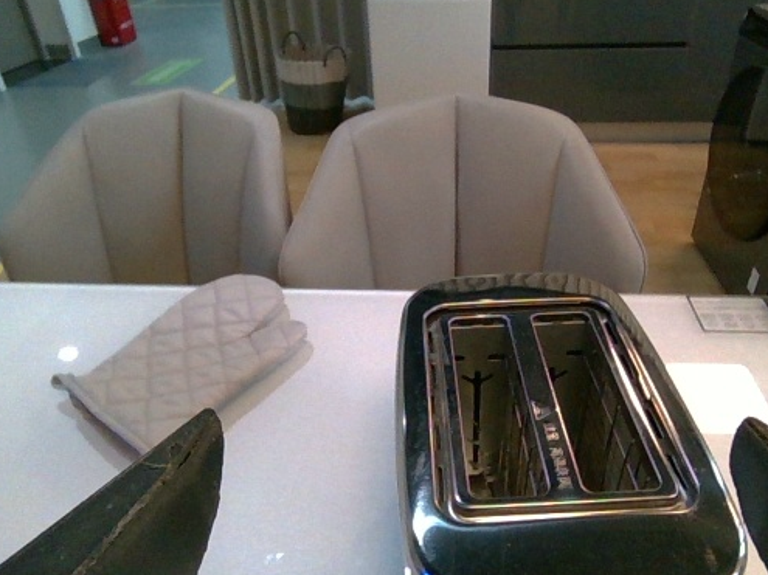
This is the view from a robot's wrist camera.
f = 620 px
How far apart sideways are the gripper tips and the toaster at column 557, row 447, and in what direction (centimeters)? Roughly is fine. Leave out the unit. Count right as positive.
+6
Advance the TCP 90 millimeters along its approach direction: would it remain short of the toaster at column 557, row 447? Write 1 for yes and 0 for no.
1
